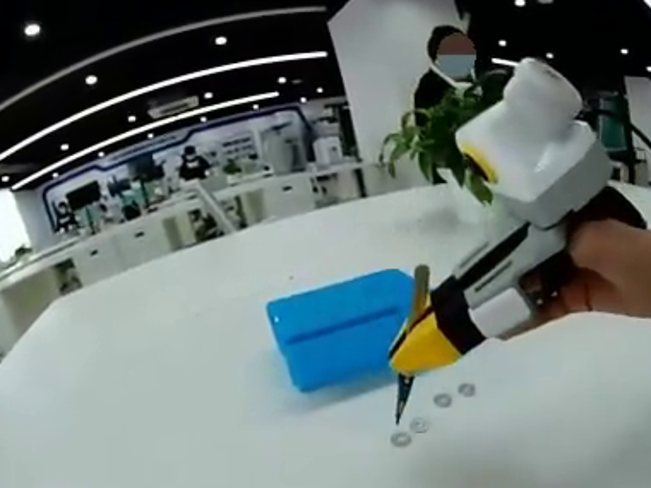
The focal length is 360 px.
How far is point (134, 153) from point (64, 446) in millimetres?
5635

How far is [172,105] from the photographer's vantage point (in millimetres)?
4778

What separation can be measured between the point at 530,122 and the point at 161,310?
2.090 ft

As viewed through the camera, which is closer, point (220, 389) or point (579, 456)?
point (579, 456)

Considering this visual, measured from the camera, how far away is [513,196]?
169mm

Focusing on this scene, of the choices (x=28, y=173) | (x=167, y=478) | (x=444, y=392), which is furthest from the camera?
(x=28, y=173)

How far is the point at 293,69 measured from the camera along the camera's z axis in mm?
5016

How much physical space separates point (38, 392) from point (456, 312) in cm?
58.1

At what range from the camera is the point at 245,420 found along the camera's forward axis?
0.973 ft

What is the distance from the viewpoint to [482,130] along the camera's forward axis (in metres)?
0.17

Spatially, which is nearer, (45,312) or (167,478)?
(167,478)

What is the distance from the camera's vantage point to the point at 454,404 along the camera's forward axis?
271 mm

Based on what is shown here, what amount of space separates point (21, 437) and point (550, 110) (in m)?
0.60

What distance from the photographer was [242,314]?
52.6 centimetres

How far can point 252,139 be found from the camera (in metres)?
5.30

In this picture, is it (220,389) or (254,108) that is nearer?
(220,389)

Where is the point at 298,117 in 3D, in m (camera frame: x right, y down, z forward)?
(-0.361, -1.996, 5.416)

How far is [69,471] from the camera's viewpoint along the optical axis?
0.783ft

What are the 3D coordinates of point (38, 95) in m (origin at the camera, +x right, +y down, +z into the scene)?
(-3.015, -1.918, 2.868)

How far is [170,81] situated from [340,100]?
105.51 inches

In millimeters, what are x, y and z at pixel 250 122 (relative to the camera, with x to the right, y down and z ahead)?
(-1068, -1900, 5263)

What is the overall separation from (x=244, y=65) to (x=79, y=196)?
9.350ft

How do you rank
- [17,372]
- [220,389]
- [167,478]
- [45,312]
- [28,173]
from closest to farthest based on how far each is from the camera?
1. [167,478]
2. [220,389]
3. [17,372]
4. [45,312]
5. [28,173]
